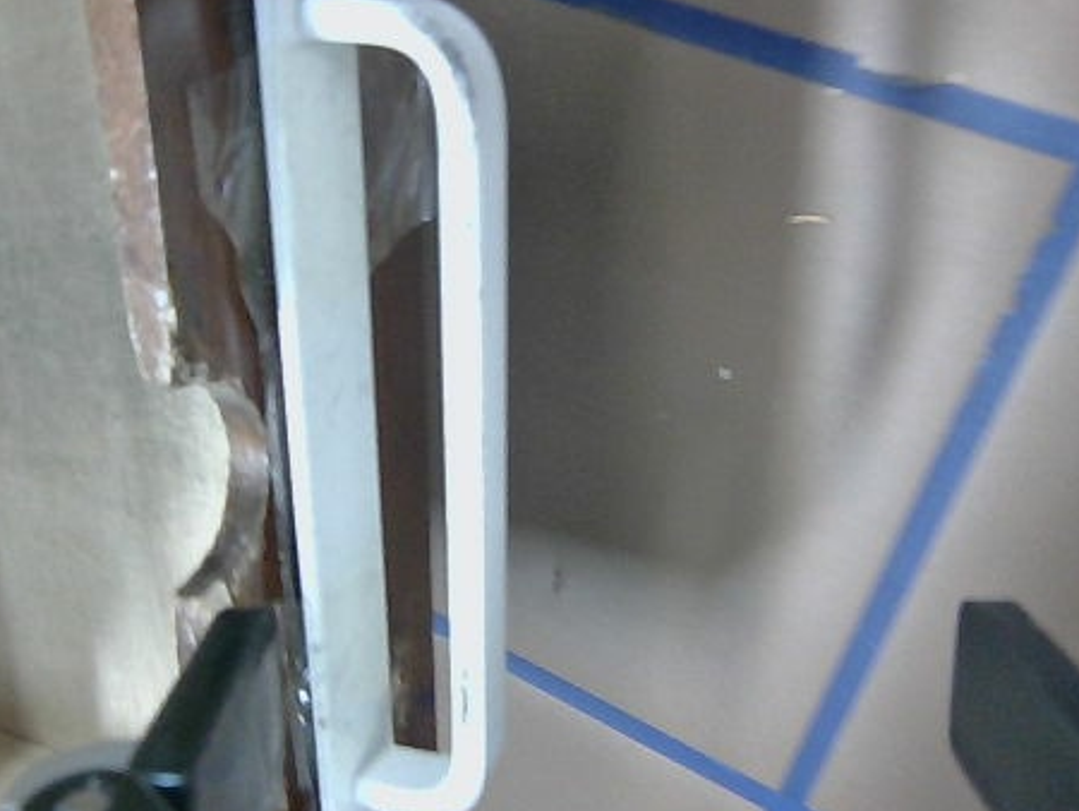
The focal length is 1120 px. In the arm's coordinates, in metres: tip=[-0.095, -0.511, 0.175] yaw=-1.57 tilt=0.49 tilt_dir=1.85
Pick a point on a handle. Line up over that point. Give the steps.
Handle: pixel (312, 15)
Spot straight below the gripper: (881, 300)
Error right in the image ≈ -0.057 m
Error up in the image ≈ 0.082 m
Image right, in the arm's axes = (cos(yaw), sin(yaw)) = (cos(-1.57), sin(-1.57)) = (0.001, -1.000)
Image up, in the arm's axes = (-sin(yaw), cos(yaw)) = (1.000, 0.001)
Move = error right * image right + error up * image up = -0.057 * (0.001, -1.000) + 0.082 * (1.000, 0.001) = (0.082, 0.057) m
New position = tip + move = (-0.095, -0.511) + (0.082, 0.057) = (-0.013, -0.454) m
Length of the move = sqrt(0.082^2 + 0.057^2) = 0.100 m
Lined up to begin with (within 0.02 m)? 0.100 >= 0.02, so no
